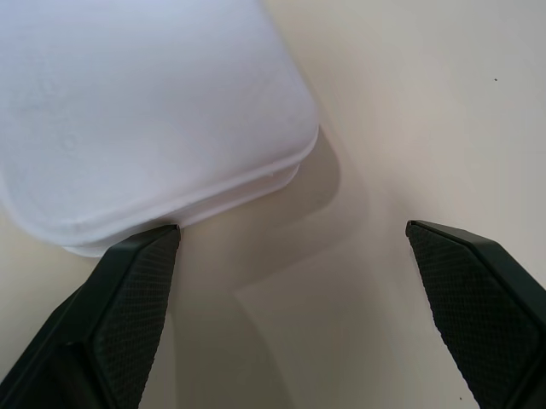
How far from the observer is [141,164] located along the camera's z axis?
0.272 feet

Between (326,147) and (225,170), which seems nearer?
(225,170)

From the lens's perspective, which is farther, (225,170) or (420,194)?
(420,194)

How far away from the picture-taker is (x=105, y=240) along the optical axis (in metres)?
0.083

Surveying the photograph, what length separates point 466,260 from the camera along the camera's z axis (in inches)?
2.82

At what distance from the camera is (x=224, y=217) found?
11.0cm

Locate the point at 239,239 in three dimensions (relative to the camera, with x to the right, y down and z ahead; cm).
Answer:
(-0.9, 1.2, 10.9)

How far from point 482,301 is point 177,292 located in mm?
77

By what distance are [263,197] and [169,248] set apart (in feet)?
0.137

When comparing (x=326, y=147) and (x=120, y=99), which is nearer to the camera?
(x=120, y=99)

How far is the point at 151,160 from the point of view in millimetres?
84

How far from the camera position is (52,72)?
0.088 m

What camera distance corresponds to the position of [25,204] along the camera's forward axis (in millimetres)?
77

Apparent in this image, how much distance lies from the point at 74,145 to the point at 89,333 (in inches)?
1.97

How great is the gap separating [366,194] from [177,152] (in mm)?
70

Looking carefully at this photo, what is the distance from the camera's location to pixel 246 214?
112mm

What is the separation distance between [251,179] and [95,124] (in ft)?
0.140

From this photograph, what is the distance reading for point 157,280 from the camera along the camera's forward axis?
0.248 feet

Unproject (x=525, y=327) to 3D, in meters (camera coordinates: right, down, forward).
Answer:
(0.045, 0.022, 0.057)

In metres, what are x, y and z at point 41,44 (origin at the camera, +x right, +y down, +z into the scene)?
(-0.062, -0.044, 0.091)
